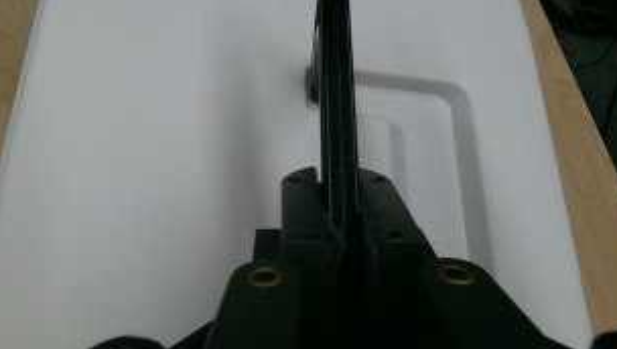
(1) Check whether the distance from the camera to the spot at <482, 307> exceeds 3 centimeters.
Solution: Yes.
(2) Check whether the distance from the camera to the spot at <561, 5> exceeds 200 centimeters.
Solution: No.
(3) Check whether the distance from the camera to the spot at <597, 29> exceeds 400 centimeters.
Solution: No.
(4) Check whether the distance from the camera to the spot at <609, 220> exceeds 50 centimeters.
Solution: No.
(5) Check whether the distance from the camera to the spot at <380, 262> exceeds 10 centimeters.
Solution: No.
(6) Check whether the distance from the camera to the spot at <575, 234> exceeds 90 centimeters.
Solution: No.
